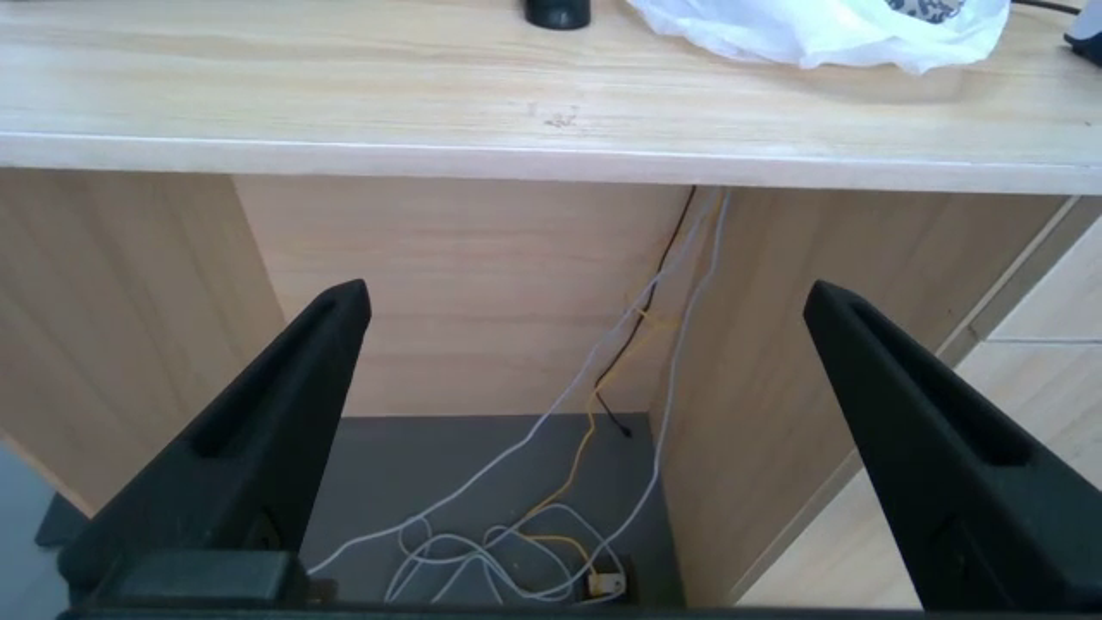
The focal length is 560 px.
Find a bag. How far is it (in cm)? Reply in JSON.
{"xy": [923, 35], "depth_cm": 35.2}
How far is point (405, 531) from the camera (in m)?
1.071
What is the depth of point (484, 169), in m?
0.303
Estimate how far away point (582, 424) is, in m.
1.222
